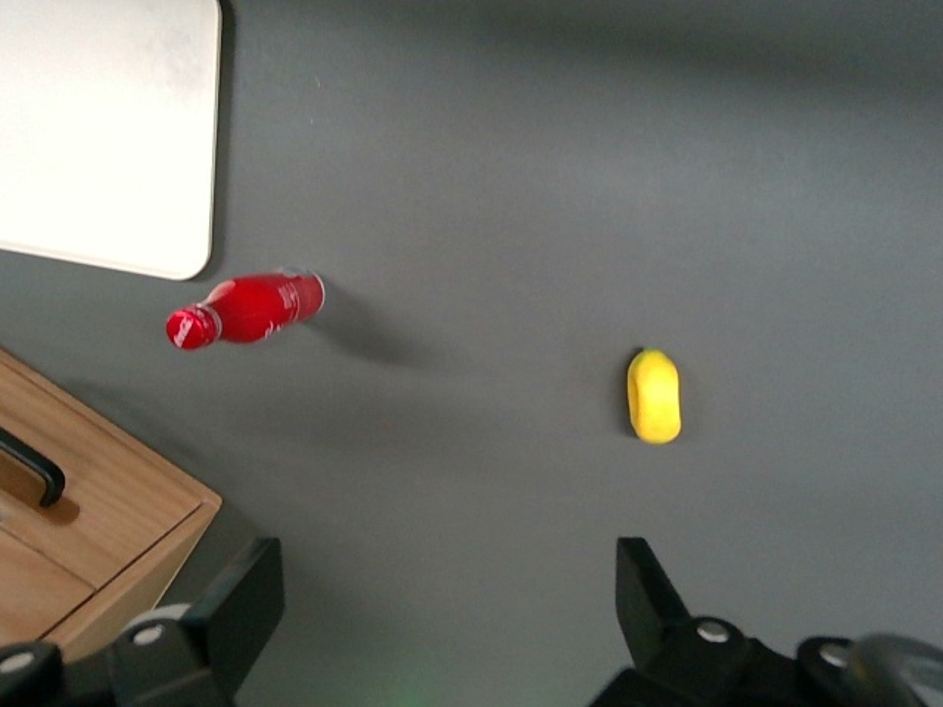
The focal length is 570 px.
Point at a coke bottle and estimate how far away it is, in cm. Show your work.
Pixel: (243, 308)
Edges: (240, 278), (250, 343)
Span in pixels = √((250 - 240)² + (343 - 278)²) = 66 px
Real span ≈ 5.2 cm
Distance = focal length × real span / span in pixels = 570 × 5.2 / 66 = 44.9 cm
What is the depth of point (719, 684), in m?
0.081
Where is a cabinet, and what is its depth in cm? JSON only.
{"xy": [89, 503], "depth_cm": 49.1}
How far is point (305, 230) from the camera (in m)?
0.525
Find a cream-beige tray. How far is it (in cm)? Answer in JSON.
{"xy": [103, 133], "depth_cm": 51.8}
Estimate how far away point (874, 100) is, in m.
0.465
